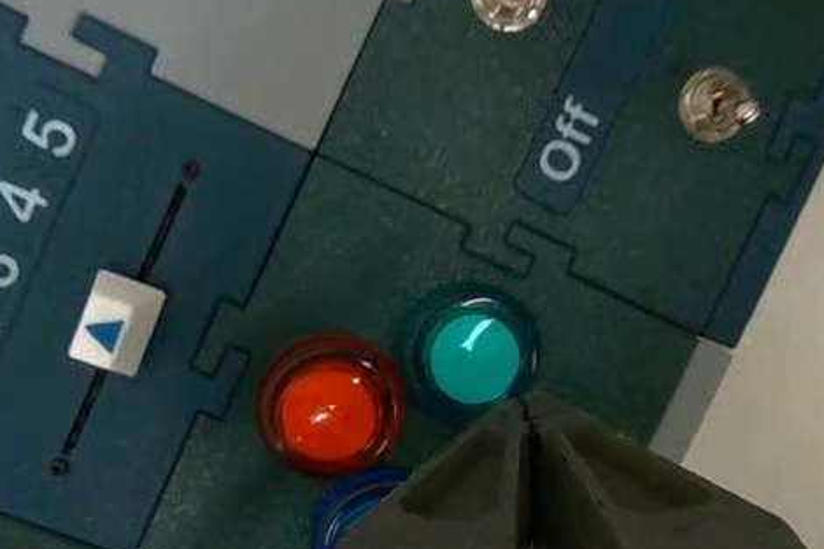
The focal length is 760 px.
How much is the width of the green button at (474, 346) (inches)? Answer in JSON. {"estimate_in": 0.8}
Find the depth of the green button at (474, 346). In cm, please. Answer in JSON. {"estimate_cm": 16.8}
